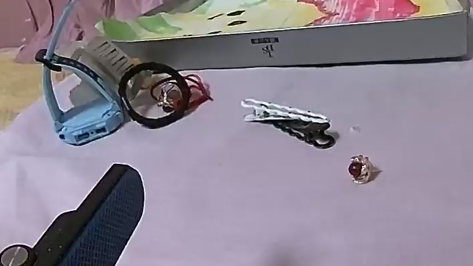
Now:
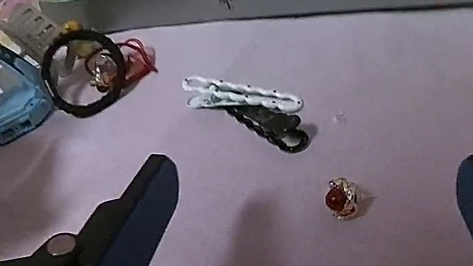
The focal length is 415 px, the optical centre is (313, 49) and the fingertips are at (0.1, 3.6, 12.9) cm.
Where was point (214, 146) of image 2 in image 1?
[265, 145]
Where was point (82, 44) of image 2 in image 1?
[148, 75]
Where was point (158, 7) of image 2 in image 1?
[211, 53]
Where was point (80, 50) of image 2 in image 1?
[143, 81]
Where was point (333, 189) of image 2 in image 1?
[354, 162]
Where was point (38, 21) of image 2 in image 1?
[114, 52]
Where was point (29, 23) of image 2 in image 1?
[107, 53]
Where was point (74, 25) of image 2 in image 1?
[144, 59]
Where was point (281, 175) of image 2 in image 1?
[315, 160]
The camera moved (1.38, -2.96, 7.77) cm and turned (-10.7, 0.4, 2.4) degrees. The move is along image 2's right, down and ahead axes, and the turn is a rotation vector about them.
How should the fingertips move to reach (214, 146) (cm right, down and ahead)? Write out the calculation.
In image 1: (265, 145)
Lens distortion: small
With the camera's turn undone = (265, 145) rotated by (10.7, -0.4, -2.4) degrees = (266, 68)
Shift in y = 68 - 146 = -78 px
Pixels from centre = 68 - 49 = 19 px
Depth = (focal length * move down - pixels from centre * move ahead) / shift = (415 * (-2.96) - 19 * 7.77) / (-78) = (-1228.4 - 147.63) / (-78) = -1376.03 / (-78) = 17.6 cm
Right of the camera: about -4.4 cm
Down from the camera: about 4.3 cm
From the fingertips = (right, down, depth) - fingertips = (-4.4, 4.3, 17.6) - (0.1, 3.6, 12.9) = (-4.5, 0.7, 4.7) cm
Between the fingers? no
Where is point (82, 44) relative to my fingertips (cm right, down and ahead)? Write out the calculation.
In image 1: (148, 75)
Lens distortion: too large to triangulate
Depth: about 25.1 cm
Right of the camera: about -15.8 cm
Down from the camera: about -0.4 cm
From the fingertips = (right, down, depth) - fingertips = (-15.8, -0.4, 25.1) - (0.1, 3.6, 12.9) = (-15.9, -4.0, 12.2) cm
Between the fingers? no
